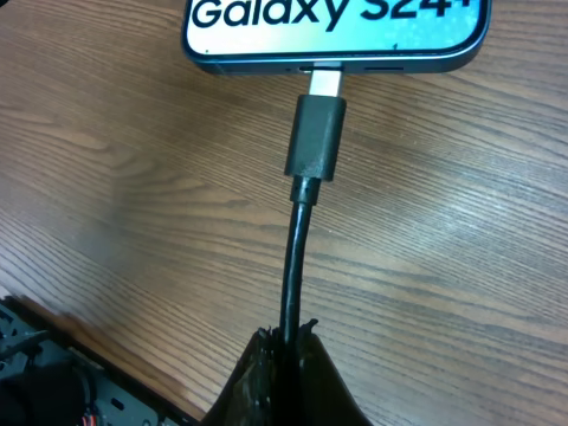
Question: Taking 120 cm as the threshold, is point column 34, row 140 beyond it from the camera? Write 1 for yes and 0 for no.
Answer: 0

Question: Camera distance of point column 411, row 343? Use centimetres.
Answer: about 29.9 cm

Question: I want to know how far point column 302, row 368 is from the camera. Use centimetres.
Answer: about 7.3 cm

